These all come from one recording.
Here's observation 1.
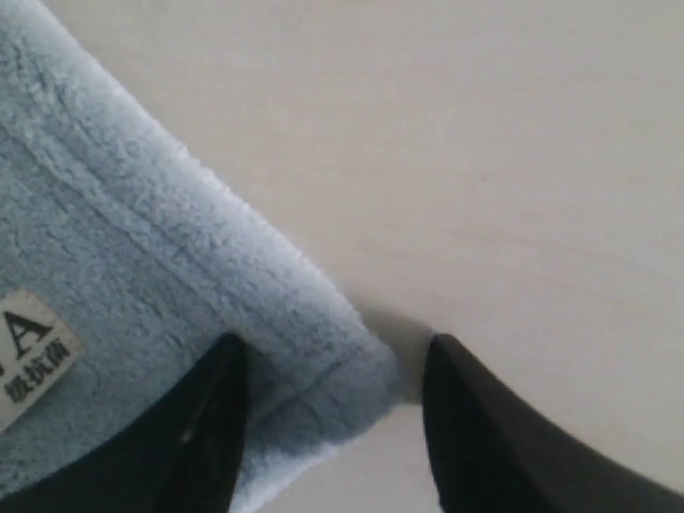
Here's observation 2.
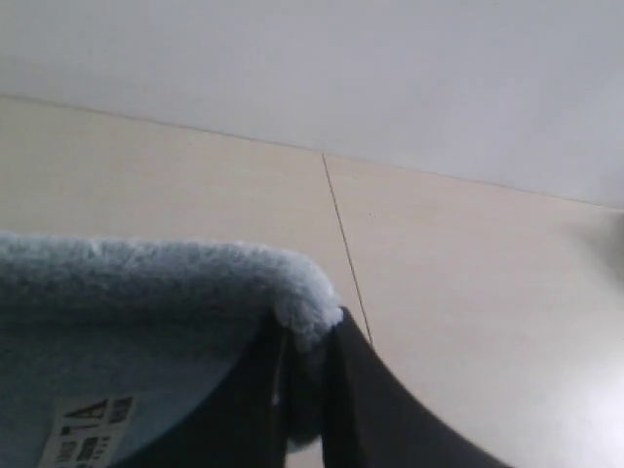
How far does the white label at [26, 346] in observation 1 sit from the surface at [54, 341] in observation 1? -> It comes to 0.5 centimeters.
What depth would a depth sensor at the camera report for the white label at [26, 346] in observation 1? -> Roughly 11.1 centimeters.
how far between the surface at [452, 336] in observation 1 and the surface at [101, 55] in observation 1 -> Around 9.2 centimeters.
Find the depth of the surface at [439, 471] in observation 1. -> 10.9 centimeters.
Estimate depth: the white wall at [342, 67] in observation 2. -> About 69.1 centimeters from the camera.
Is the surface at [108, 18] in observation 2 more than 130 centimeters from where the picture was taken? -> no
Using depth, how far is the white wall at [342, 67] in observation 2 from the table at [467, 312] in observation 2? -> It comes to 40.4 centimeters.
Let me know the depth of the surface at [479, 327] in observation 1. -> Depth: 11.6 centimeters.
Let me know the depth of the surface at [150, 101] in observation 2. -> I'd estimate 69.1 centimeters.
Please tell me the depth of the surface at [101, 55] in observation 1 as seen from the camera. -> Maybe 10.3 centimeters.
